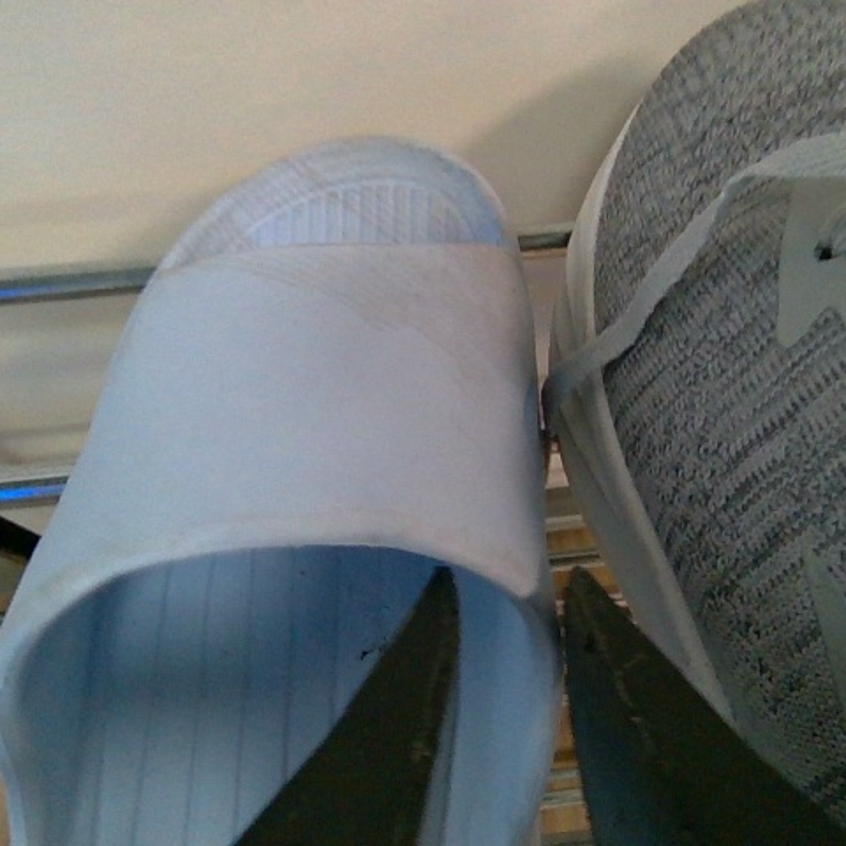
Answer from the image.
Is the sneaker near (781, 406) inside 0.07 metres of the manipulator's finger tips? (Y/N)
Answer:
Y.
